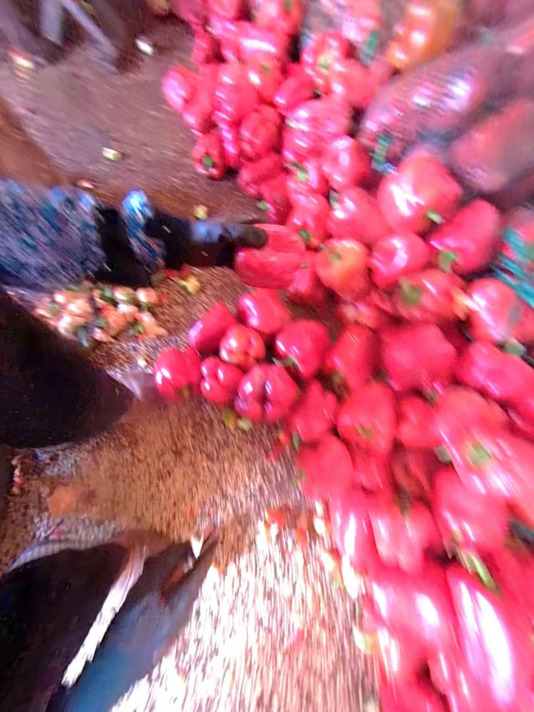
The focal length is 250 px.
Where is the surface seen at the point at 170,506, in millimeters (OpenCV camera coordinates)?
(-183, 285, 474)

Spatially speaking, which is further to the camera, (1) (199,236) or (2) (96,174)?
(2) (96,174)

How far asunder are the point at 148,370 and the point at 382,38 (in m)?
0.840

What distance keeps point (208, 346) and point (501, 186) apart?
0.586 meters

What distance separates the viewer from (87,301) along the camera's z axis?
22.32 inches

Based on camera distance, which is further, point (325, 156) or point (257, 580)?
point (325, 156)

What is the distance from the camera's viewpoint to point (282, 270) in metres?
0.367

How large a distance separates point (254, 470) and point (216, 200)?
718 mm

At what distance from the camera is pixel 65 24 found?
889 millimetres

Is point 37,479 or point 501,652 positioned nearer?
point 501,652

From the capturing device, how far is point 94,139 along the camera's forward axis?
81.0cm

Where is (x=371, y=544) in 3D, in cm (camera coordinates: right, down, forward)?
(17.4, 31.2, 41.6)

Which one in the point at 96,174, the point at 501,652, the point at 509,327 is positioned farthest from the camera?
the point at 96,174

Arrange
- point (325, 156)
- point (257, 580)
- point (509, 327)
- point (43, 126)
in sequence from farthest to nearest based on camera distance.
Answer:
1. point (43, 126)
2. point (325, 156)
3. point (257, 580)
4. point (509, 327)

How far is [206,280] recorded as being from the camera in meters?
0.615

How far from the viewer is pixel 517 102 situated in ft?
1.210

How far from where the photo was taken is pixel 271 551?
1.506 feet

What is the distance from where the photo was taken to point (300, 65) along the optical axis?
662 mm

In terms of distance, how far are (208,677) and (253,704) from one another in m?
0.081

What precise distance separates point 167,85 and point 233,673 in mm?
1402

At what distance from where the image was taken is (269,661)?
1.371ft

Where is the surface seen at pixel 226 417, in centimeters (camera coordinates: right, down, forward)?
(-8.5, 12.8, 52.0)

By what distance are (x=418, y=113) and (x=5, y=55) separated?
139.2cm
